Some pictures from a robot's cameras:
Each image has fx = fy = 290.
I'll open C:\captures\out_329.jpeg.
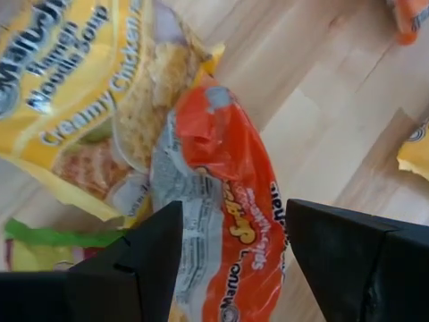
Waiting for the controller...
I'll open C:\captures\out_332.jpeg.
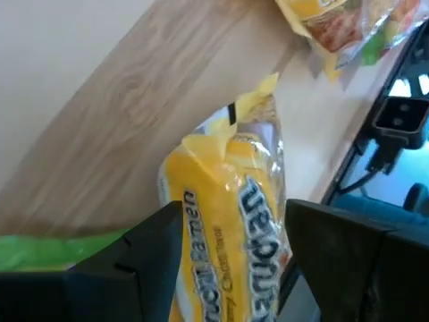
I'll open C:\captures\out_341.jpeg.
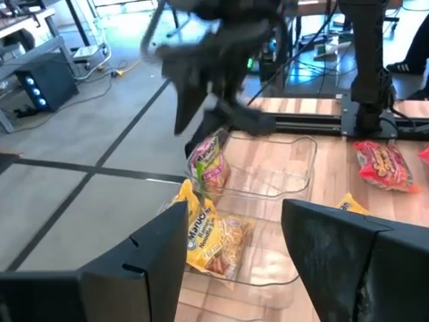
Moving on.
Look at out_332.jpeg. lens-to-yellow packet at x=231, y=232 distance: 12.4 cm
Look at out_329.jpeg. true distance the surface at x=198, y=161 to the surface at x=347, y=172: 16.9 cm
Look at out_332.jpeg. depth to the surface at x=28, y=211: 12.7 cm
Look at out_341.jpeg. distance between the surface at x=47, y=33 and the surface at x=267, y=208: 417.6 cm
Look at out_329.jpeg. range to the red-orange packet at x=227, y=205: 13.1 cm
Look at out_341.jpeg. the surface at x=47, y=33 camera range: 366.1 cm
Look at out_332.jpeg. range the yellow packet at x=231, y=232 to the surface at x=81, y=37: 10.9 cm
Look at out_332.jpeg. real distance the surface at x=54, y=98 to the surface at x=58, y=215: 5.5 cm
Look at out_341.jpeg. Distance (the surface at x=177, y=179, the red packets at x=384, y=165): 154.3 cm
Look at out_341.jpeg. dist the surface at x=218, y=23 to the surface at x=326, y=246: 27.2 cm
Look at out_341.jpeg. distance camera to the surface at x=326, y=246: 7.3 cm
